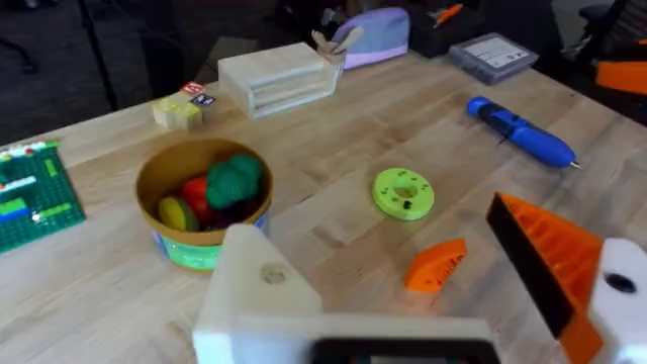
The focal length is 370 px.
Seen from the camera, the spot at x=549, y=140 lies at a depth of 0.63m.
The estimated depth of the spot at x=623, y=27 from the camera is 1.47m.
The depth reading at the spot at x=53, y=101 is 1.89m.
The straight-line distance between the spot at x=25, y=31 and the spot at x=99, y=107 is 0.96m.
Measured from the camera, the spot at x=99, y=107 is 1.91m away.
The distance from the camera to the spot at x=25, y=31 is 2.29m.
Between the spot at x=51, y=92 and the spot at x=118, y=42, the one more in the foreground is the spot at x=51, y=92.
